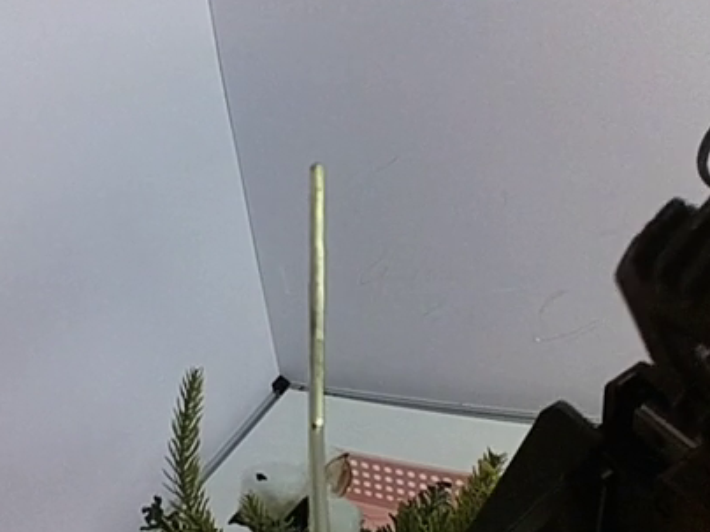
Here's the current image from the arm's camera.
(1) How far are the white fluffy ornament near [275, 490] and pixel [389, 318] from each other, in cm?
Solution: Approximately 65.1 centimeters.
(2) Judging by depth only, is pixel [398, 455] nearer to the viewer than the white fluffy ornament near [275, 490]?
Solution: No.
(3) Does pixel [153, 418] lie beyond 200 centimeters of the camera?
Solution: No.
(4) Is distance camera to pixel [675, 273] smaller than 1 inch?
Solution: No.
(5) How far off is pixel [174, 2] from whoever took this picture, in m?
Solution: Approximately 0.741 meters.
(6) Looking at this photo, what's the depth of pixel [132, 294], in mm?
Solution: Approximately 708 millimeters.
